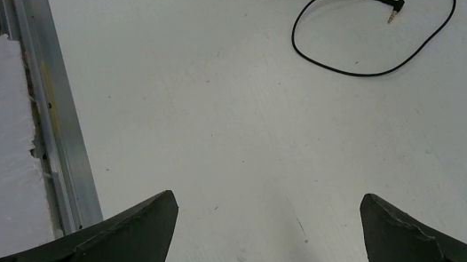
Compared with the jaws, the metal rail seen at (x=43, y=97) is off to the left.
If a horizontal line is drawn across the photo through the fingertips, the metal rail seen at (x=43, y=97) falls above it.
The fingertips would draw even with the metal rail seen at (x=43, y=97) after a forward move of 0.202 m.
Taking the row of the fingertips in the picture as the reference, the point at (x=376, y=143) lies above it.
